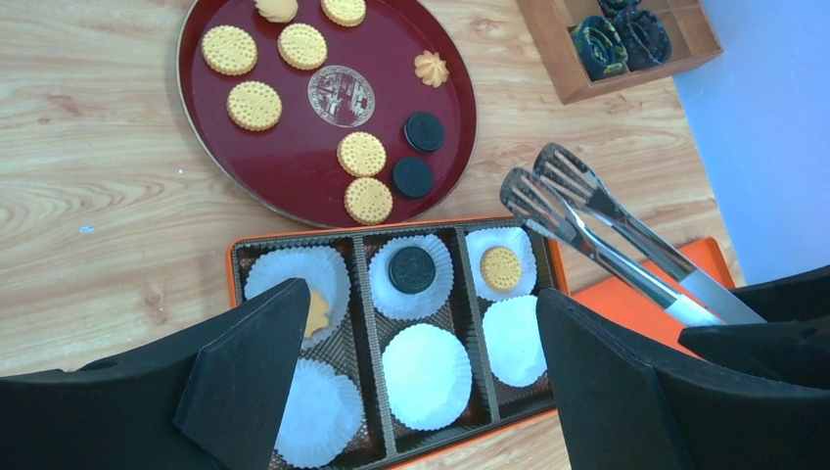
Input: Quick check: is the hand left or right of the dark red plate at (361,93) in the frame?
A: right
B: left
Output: A
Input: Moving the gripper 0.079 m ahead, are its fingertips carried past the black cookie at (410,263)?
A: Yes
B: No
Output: B
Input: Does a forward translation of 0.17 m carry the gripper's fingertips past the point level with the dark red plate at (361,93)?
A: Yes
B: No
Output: B
